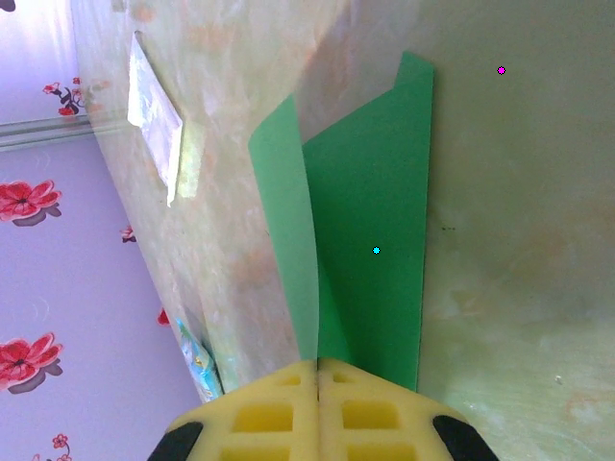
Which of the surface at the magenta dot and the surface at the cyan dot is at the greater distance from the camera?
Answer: surface at the cyan dot
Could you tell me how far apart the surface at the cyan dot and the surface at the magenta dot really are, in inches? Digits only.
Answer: 2.7
